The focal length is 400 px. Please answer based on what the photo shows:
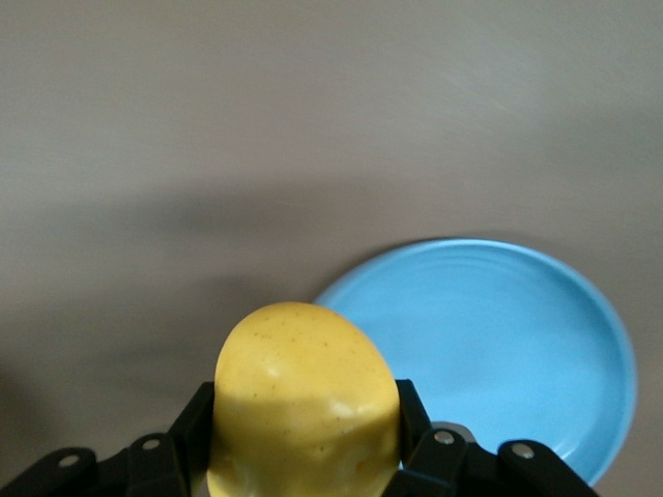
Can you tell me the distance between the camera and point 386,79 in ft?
0.68

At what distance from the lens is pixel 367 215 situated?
0.22 m

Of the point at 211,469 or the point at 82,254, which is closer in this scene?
the point at 211,469

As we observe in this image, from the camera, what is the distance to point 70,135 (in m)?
0.22

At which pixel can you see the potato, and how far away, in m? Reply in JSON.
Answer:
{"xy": [306, 398], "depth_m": 0.124}

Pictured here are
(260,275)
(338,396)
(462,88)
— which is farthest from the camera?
(260,275)

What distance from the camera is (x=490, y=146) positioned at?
0.701 feet

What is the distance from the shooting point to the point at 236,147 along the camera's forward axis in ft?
0.72

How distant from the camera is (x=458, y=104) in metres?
0.21

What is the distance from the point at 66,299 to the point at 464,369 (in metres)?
0.24

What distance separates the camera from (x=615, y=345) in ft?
0.72

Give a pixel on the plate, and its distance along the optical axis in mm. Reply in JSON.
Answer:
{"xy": [497, 343], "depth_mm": 226}

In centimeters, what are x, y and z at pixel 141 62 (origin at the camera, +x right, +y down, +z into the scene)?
(-10.2, -10.0, 21.1)

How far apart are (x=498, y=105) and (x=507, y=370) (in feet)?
0.48

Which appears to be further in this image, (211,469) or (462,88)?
(462,88)

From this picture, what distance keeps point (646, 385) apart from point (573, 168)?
142mm

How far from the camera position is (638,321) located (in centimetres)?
23.2

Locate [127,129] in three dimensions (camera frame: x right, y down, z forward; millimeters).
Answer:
(-113, -66, 219)

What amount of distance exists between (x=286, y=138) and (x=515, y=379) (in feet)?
0.62
